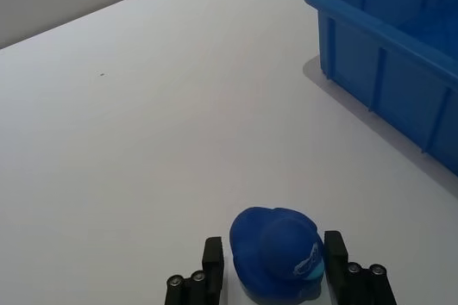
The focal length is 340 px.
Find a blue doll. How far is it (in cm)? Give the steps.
Location: (278, 258)
Opposite edges: (233, 257), (323, 257)
Apparent span = 323 - 233 = 90 px
True span ~ 4.4 cm
Distance = focal length * true span / apparent span = 340 * 4.4 / 90 = 16.6 cm
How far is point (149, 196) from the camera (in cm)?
22.3
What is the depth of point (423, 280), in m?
0.167
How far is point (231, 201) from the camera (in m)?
0.212
